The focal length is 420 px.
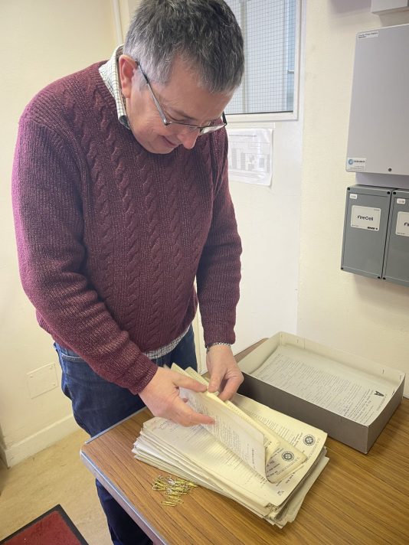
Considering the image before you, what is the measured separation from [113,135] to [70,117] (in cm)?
9

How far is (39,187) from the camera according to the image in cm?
75

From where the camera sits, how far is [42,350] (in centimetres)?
196

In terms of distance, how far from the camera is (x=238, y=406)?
995mm

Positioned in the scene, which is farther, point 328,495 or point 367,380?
point 367,380

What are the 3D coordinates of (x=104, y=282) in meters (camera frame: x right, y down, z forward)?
(-0.21, 0.02, 0.90)

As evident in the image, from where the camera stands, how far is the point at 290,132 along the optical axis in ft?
4.65

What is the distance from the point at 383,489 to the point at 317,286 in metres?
0.62

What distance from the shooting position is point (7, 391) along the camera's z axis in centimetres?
188

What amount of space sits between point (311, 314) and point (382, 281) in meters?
0.29

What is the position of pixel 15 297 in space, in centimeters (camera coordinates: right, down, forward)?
(-82, 11, 182)

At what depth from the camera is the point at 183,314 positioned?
43.3 inches

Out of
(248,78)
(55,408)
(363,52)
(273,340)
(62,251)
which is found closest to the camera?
(62,251)

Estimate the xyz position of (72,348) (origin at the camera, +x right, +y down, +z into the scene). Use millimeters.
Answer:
(-279, 161, 881)

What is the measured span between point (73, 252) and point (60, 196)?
4.5 inches

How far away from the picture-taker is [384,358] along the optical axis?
1206 millimetres

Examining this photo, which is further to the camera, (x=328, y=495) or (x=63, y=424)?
(x=63, y=424)

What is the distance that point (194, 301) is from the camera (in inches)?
47.6

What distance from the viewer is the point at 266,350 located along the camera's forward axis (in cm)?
122

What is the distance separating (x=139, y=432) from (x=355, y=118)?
0.92 meters

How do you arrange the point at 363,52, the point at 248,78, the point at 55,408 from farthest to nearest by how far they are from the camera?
the point at 55,408 → the point at 248,78 → the point at 363,52

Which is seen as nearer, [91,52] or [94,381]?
[94,381]

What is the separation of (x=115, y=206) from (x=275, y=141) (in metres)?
0.83
